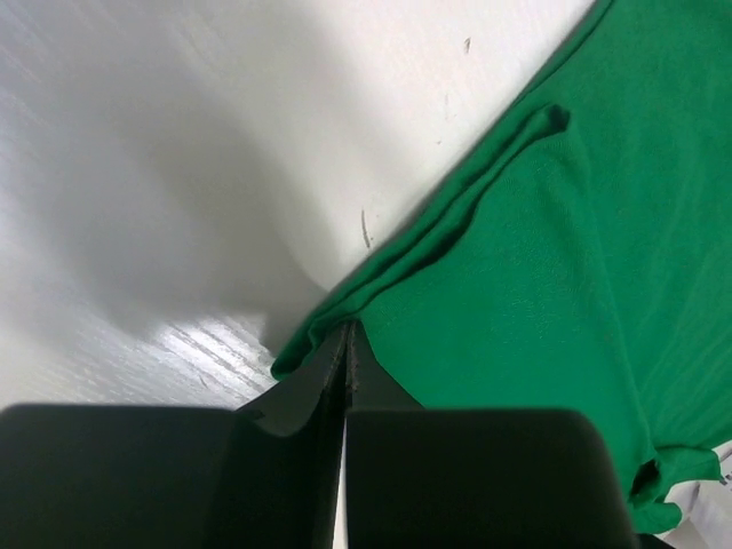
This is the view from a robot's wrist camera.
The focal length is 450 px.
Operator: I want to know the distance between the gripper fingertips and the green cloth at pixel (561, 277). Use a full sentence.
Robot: Measured from the fingertips, the green cloth is 9.8 cm away.
